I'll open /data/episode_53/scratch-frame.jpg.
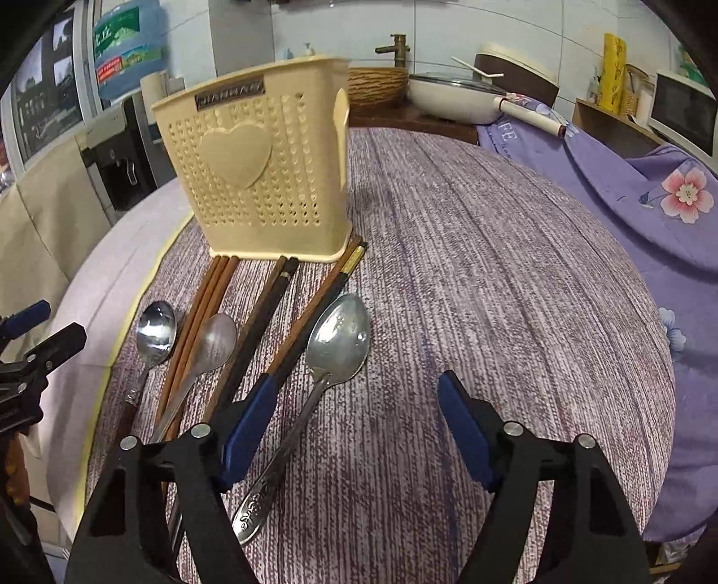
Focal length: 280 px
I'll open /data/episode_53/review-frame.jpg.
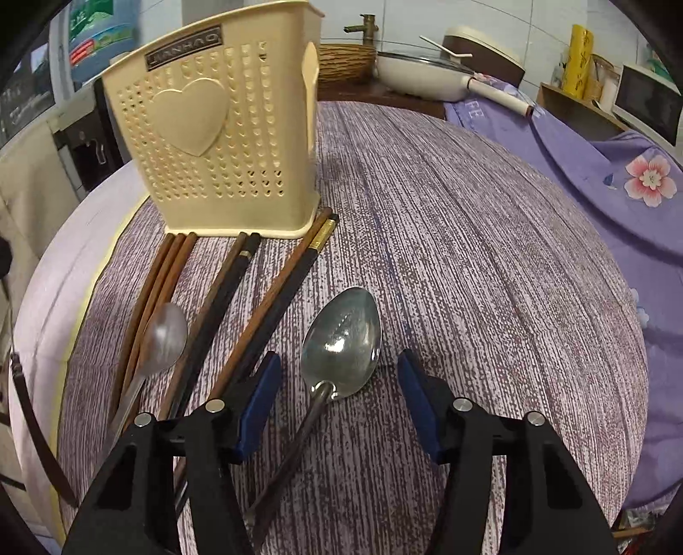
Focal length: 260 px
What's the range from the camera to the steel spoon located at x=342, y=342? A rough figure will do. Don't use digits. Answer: eleven centimetres
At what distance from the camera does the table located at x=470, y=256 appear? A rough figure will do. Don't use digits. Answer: seventeen centimetres
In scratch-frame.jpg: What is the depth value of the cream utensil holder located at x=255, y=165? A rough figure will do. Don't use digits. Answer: sixteen centimetres
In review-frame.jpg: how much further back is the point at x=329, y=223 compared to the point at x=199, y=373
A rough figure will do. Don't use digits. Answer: seven centimetres
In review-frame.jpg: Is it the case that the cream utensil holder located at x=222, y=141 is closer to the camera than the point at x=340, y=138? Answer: yep
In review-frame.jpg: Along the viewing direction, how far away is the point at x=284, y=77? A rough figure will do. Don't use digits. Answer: nine centimetres
